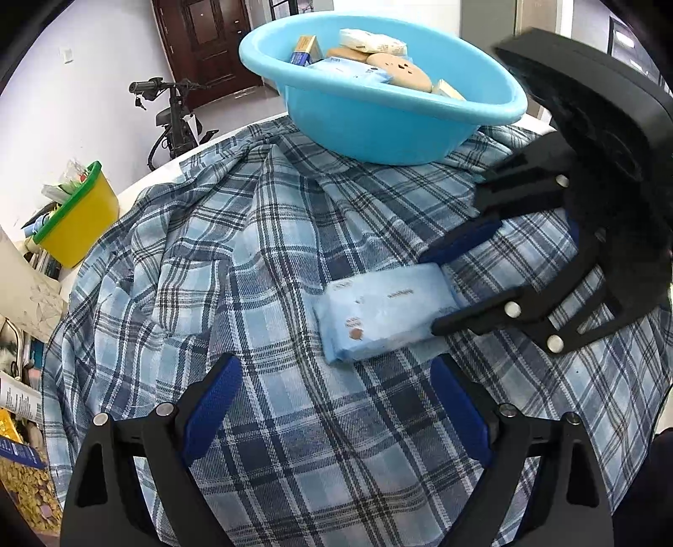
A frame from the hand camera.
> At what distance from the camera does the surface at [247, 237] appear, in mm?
175 mm.
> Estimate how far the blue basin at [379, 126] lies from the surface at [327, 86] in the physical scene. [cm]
6.6 cm.
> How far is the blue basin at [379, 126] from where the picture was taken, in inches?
7.1 in.
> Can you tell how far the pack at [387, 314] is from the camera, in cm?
13.8 cm.
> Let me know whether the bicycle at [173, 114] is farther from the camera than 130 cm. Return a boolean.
False
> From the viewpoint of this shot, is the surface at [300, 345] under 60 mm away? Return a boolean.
False
